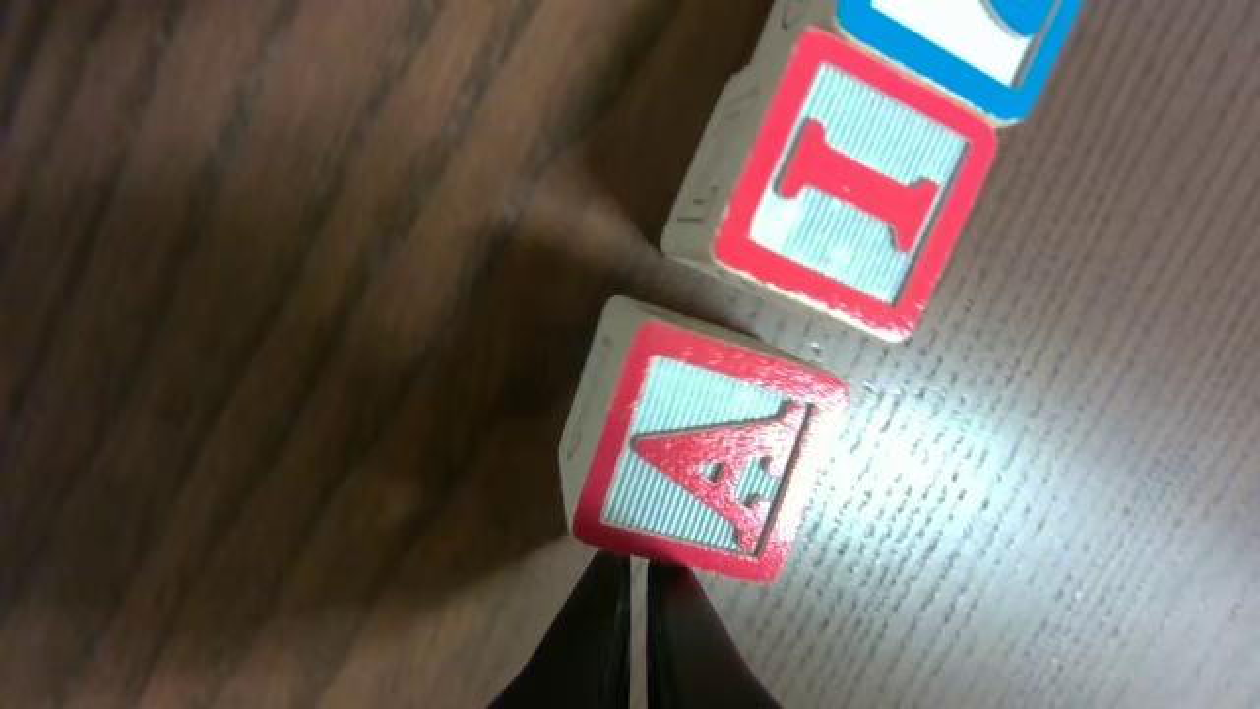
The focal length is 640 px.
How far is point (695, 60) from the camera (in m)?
0.101
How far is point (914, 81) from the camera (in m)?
0.077
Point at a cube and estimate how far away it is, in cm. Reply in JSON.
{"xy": [981, 46], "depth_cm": 7.7}
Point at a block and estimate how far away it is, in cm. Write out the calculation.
Pixel: (701, 430)
Endpoints: (661, 560), (731, 334)
Apparent size = √((731 - 661)² + (560 - 334)²) = 237 px
Actual size ≈ 3.1 cm
Distance = focal length × actual size / apparent size = 640 × 3.1 / 237 = 8.4 cm
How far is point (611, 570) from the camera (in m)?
0.083
